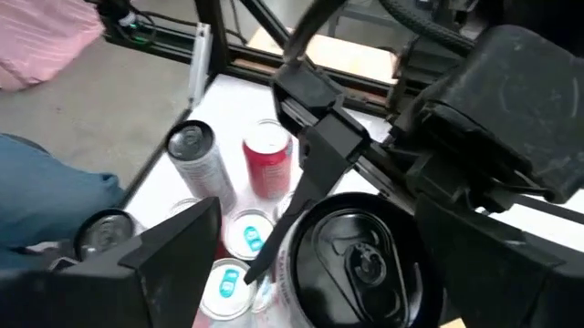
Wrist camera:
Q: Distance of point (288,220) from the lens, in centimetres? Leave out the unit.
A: 14.0
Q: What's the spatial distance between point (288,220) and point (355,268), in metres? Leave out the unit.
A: 0.049
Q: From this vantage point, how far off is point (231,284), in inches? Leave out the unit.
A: 10.3
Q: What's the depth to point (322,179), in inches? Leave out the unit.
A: 5.4
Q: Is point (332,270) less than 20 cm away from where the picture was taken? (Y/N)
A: Y.
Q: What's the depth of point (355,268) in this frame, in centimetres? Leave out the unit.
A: 9.7
